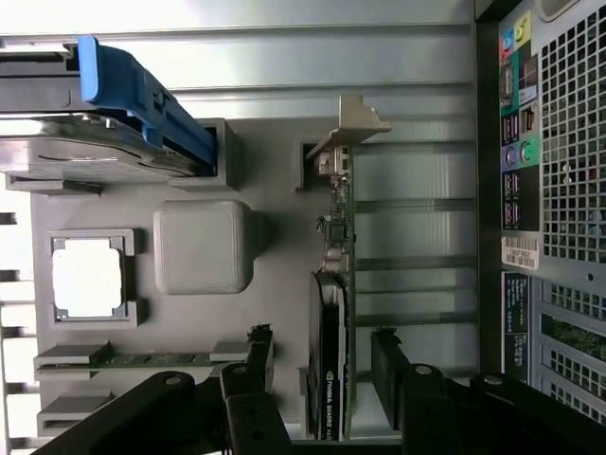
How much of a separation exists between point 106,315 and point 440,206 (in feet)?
0.77

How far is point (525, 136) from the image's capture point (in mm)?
214

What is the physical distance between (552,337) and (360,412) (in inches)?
5.25

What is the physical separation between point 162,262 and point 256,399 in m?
0.05

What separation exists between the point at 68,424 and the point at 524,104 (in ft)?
1.11

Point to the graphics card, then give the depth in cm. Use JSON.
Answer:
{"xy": [336, 245], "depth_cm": 18.3}

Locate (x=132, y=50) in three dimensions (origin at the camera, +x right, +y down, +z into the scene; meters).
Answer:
(-0.117, -0.125, 0.255)

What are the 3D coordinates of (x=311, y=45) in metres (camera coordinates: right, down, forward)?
(0.006, -0.127, 0.252)

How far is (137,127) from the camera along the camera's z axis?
0.12 meters

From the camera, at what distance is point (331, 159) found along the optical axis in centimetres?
18.2

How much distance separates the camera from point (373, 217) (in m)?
0.26

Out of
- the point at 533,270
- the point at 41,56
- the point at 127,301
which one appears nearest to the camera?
the point at 41,56

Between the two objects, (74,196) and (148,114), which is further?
(74,196)

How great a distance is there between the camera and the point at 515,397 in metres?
0.09

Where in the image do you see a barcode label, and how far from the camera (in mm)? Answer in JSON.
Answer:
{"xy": [522, 251], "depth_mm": 220}

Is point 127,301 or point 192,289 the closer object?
point 192,289

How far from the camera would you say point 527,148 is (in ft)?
0.70

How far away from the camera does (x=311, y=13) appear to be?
9.90 inches

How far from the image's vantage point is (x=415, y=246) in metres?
0.26
